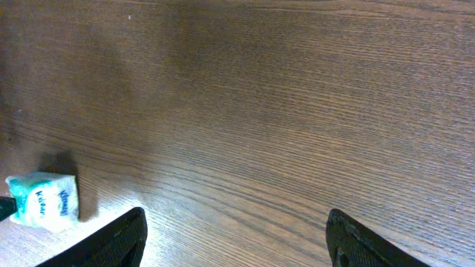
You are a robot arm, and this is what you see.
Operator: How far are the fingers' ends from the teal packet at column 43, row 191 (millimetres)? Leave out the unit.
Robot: 223
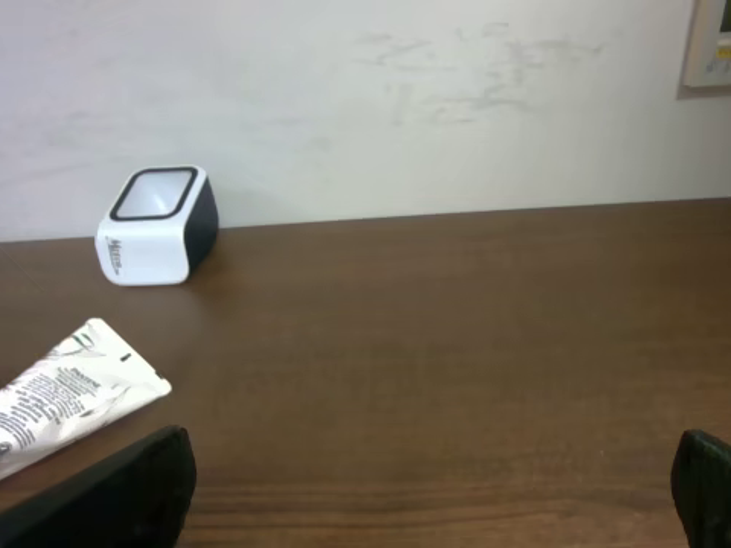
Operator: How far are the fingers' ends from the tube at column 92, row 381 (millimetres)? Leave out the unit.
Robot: 332
